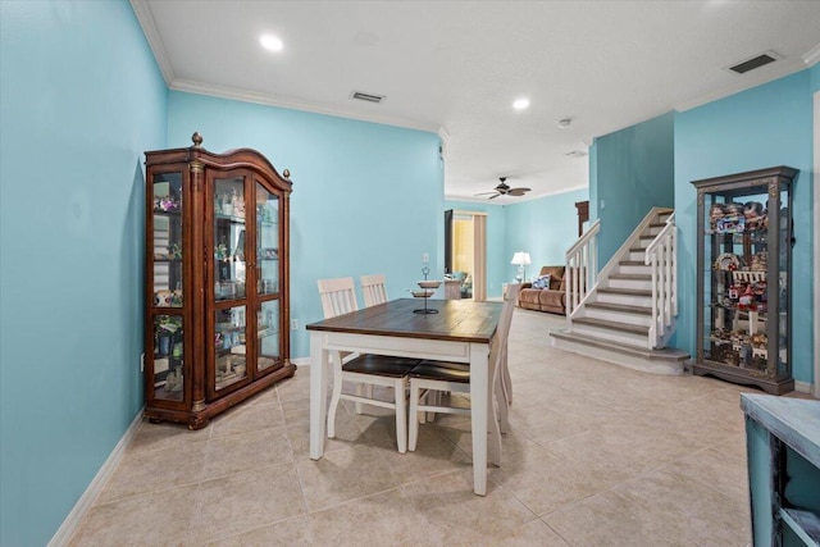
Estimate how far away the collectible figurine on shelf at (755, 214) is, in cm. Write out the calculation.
Edge pixels: (754, 201), (754, 231)
Real size ≈ 25.1 cm
Size in the image = 231 - 201 = 30 px
Focal length ≈ 360 px
Depth = focal length · real size / size in the image = 360 · 25.1 / 30 = 301.2 cm
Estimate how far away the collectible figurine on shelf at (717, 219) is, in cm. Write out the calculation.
Edge pixels: (719, 203), (714, 229)
Real size ≈ 24.3 cm
Size in the image = √((719 - 714)² + (229 - 203)²) = 26 px
Depth = focal length · real size / size in the image = 360 · 24.3 / 26 = 336.5 cm
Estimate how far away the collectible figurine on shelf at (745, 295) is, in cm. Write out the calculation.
Edge pixels: (748, 283), (744, 310)
Real size ≈ 22.7 cm
Size in the image = √((748 - 744)² + (310 - 283)²) = 27 px
Depth = focal length · real size / size in the image = 360 · 22.7 / 27 = 302.7 cm
